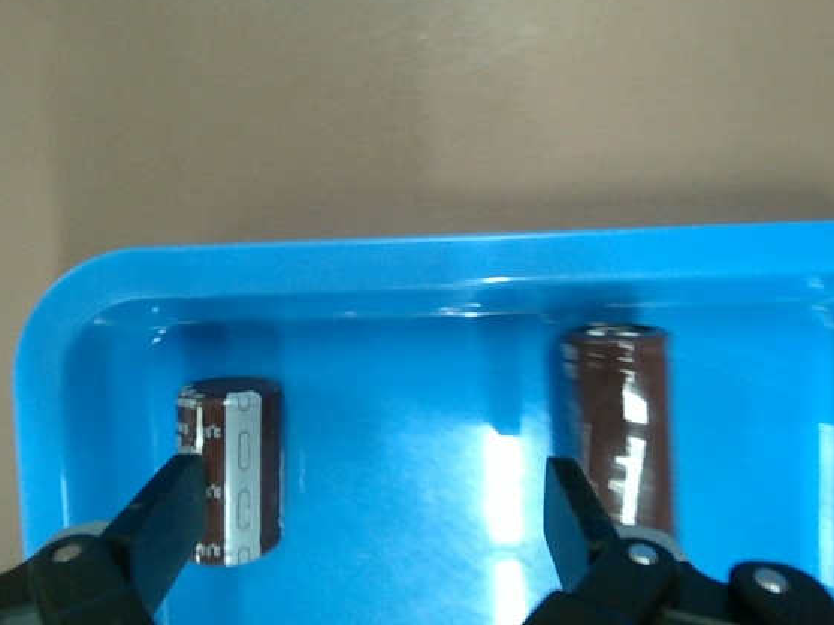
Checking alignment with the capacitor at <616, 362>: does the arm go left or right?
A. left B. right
B. right
